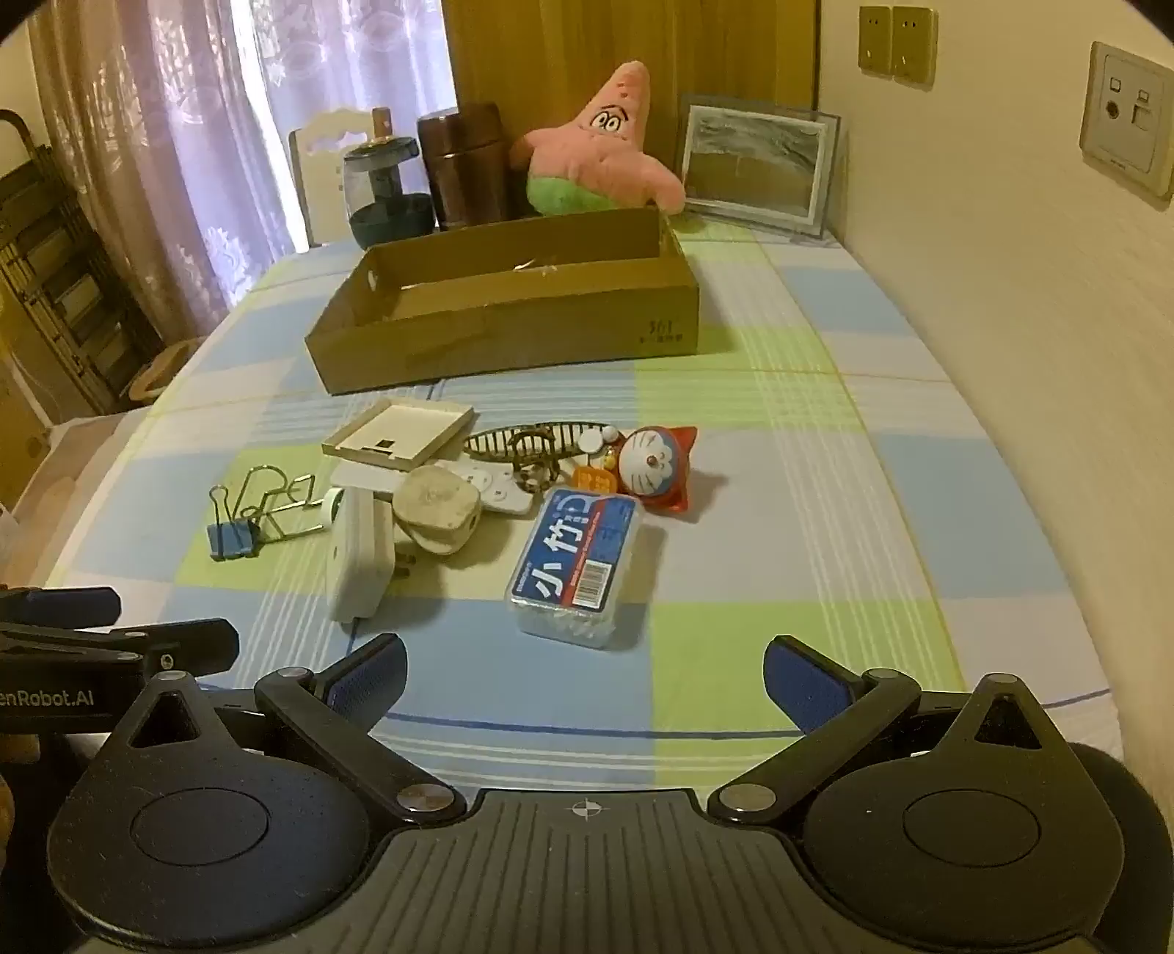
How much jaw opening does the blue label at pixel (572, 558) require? Approximately 1.9 inches.
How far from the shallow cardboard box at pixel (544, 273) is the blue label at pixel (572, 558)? Roughly 16.3 inches in a straight line.
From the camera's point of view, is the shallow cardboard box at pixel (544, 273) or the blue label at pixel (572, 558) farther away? The shallow cardboard box sits farther back.
